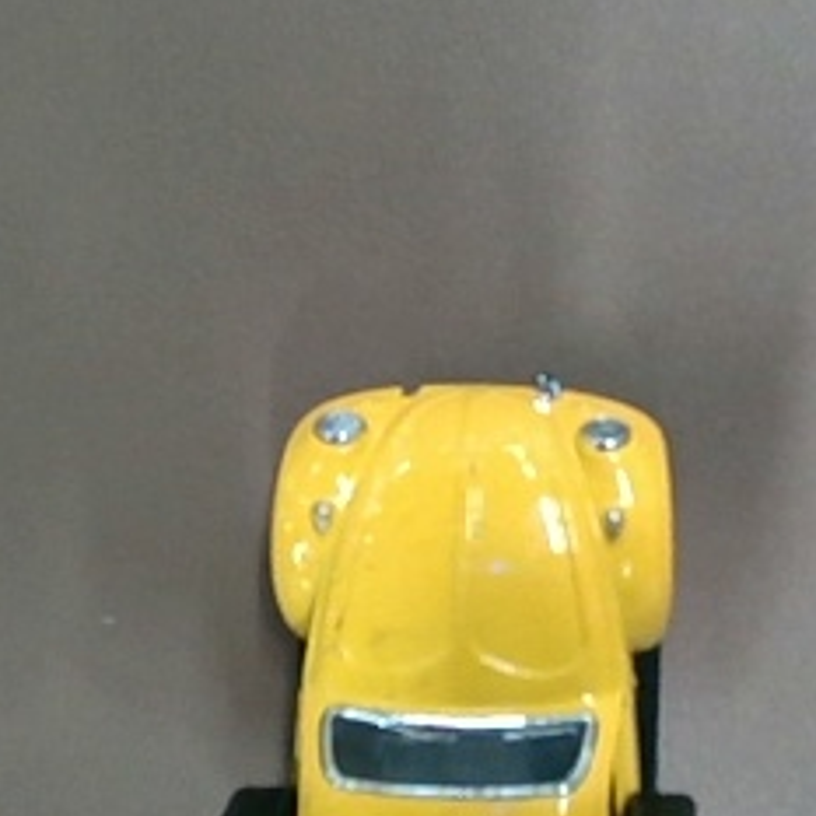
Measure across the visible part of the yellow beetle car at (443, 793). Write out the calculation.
Physical span ≈ 3.5 cm
Edge pixels: (299, 793), (632, 793)
Apparent span = 632 - 299 = 333 px
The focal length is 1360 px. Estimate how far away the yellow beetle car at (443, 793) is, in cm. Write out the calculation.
Depth = focal length · physical span / apparent span = 1360 · 3.5 / 333 = 14.3 cm
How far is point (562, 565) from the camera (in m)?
0.144
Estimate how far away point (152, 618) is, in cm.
17.3
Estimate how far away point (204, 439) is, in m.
0.172
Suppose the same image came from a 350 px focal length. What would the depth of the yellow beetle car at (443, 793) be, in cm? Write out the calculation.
Depth = focal length · physical span / apparent span = 350 · 3.5 / 333 = 3.7 cm
